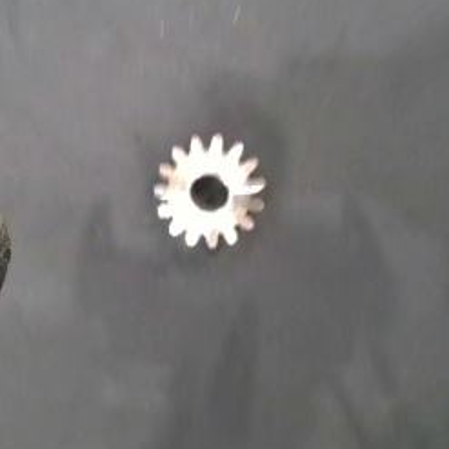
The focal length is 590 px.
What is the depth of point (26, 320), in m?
0.26
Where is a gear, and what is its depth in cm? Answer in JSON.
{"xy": [208, 202], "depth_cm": 22.7}
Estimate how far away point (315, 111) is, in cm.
23.3
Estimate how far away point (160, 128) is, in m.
0.24
